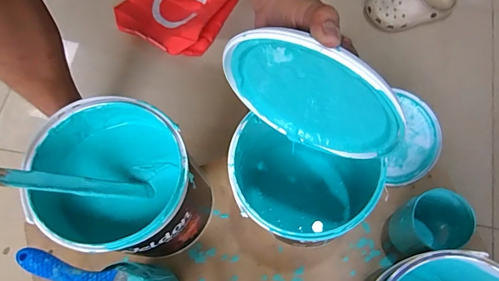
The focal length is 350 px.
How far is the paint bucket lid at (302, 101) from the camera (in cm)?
32.3
